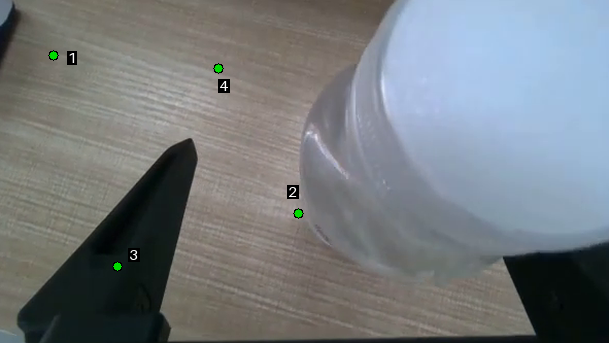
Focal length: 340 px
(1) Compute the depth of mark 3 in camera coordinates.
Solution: Estimated at 7.1 cm.
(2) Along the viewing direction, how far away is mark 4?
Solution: The camera is 25.1 cm from mark 4.
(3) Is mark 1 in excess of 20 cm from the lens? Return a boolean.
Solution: true
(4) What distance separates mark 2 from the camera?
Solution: Roughly 23.3 cm from the viewpoint.
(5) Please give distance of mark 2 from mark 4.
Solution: My estimate is 12.4 cm.
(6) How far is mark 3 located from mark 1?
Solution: Just about 26.3 cm.
